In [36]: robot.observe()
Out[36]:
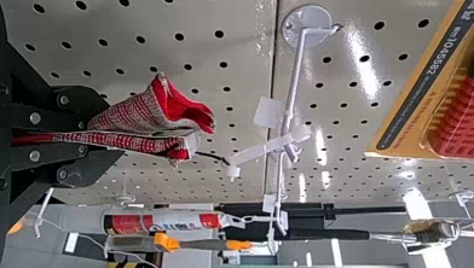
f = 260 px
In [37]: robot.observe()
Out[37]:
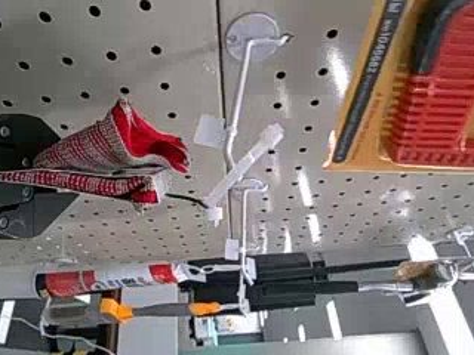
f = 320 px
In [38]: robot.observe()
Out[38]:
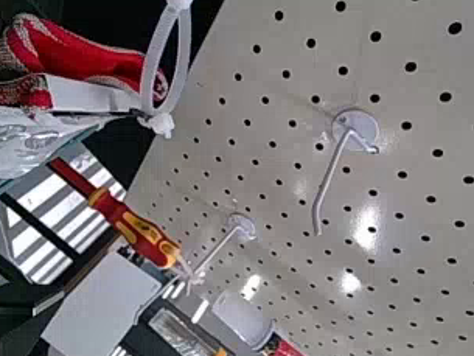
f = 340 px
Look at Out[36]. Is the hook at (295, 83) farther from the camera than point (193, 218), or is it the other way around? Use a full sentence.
Between the hook at (295, 83) and point (193, 218), the one lying at greater depth is point (193, 218).
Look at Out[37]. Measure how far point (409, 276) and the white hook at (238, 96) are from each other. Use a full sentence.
Measured in 3D, the distance from point (409, 276) to the white hook at (238, 96) is 406 mm.
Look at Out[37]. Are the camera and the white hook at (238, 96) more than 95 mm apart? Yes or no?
Yes
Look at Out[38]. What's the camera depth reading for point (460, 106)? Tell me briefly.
The camera's distance to point (460, 106) comes out to 215 mm.
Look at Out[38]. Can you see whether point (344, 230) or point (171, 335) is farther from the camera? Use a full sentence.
Between point (344, 230) and point (171, 335), the greater distance from the camera belongs to point (171, 335).
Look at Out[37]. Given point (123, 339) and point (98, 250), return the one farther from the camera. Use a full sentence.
Comparing point (123, 339) with point (98, 250), the object at greater depth is point (123, 339).
